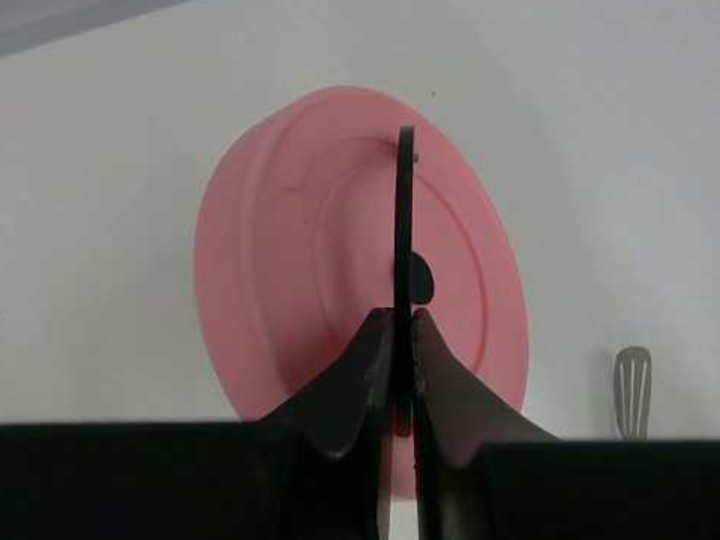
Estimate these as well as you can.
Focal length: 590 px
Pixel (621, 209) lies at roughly 40.9 centimetres from the camera.
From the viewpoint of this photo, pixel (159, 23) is 39.6 centimetres away.
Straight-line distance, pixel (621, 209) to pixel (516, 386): 26.8 centimetres.
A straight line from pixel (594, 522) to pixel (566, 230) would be 39.3 centimetres long.
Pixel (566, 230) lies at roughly 39.9 centimetres from the camera.
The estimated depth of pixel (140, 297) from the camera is 35.1 centimetres.
